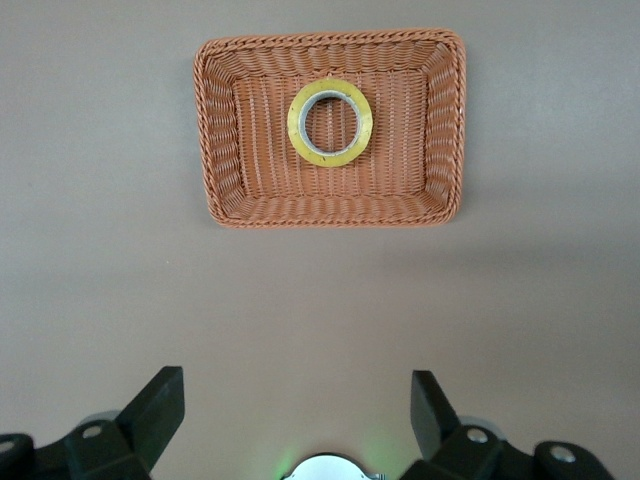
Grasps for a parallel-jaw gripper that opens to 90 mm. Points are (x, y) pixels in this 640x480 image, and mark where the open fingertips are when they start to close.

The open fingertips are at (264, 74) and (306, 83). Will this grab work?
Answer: No

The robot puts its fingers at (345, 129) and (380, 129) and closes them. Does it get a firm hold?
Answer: Yes

